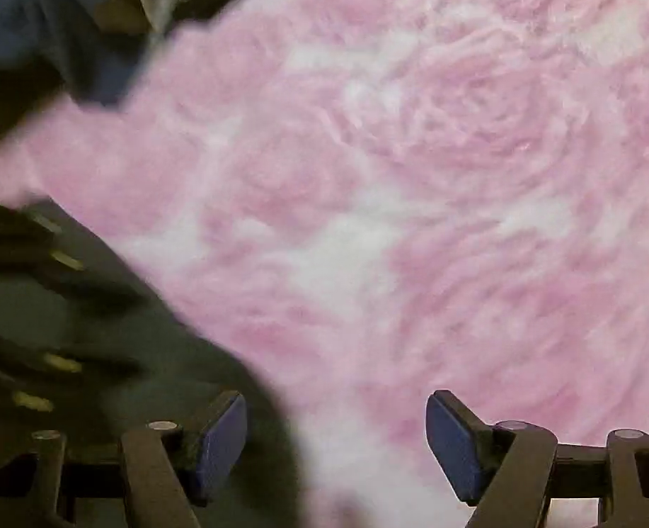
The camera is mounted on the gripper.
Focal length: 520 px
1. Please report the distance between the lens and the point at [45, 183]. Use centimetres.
about 51.4 cm
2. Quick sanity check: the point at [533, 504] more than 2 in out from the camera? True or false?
true
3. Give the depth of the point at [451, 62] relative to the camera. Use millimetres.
about 292 mm
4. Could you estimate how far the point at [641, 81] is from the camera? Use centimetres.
about 22.3 cm
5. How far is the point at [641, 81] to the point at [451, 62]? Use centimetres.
about 11.2 cm
